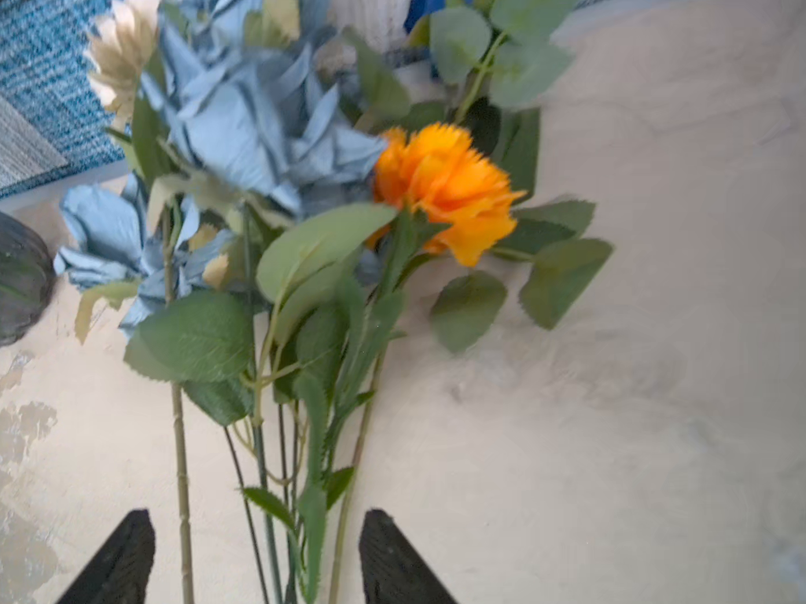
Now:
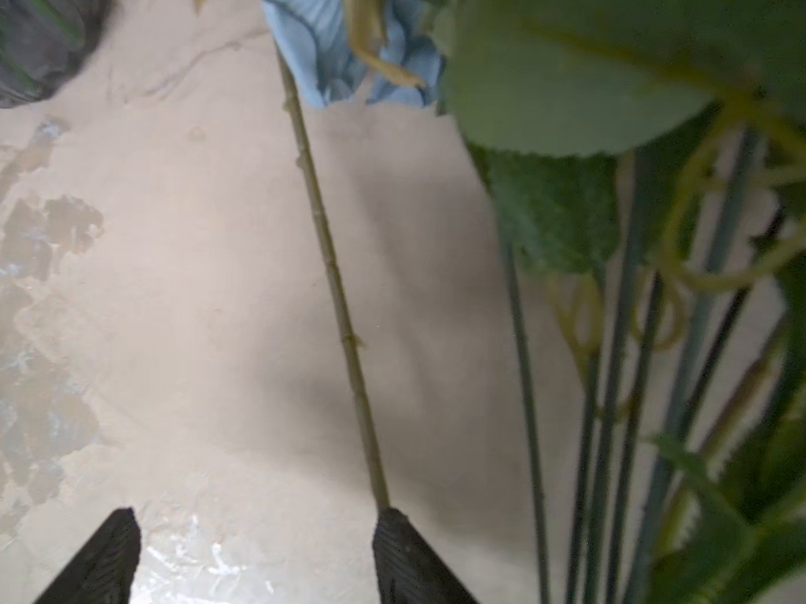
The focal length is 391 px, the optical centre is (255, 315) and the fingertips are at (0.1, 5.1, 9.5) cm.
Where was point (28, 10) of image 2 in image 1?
[2, 299]
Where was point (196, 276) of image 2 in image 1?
[114, 440]
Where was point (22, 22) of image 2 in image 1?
out of view
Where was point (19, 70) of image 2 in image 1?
[0, 330]
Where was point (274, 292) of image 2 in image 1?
[159, 442]
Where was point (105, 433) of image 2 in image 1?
[62, 564]
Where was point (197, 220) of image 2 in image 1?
[113, 404]
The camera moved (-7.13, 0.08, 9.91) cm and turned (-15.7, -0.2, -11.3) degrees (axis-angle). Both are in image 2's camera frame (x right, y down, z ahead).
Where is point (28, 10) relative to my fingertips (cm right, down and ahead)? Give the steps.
In image 1: (2, 299)
Lens distortion: small, but non-square pixels can throw off triangulation
Depth by eye ≈ 16.9 cm
Right of the camera ≈ -9.9 cm
Down from the camera ≈ -12.3 cm
From the fingertips = (right, down, depth) − fingertips = (-9.9, -12.3, 16.9) − (0.1, 5.1, 9.5) = (-10.0, -17.4, 7.4) cm
Is that point where the fingertips would close? no
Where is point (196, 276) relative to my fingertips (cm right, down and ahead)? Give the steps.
In image 1: (114, 440)
Lens distortion: small
Corrected for the turn = (114, 440) rotated by (15.7, 0.2, 11.3) degrees = (110, 301)
Disparity in x = 110 − 196 = -86 px
Pixels from centre = 110 − 255 = -145 px
Depth = (focal length × move right − pixels from centre × move ahead) ÷ disparity = (391 × (-7.13) − (-145) × 9.91) ÷ (-86) = (-2787.83 − (-1436.95)) ÷ (-86) = -1350.88 ÷ (-86) = 15.7 cm
Right of the camera = (x − centre x) × depth ÷ focal length = (196 − 255) × 15.7 ÷ 391 = -2.4 cm
Down from the camera = (y − centre y) × depth ÷ focal length = (276 − 315) × 15.7 ÷ 391 = -1.6 cm
From the fingertips = (right, down, depth) − fingertips = (-2.4, -1.6, 15.7) − (0.1, 5.1, 9.5) = (-2.5, -6.7, 6.2) cm
Is that point where the fingertips would close? no
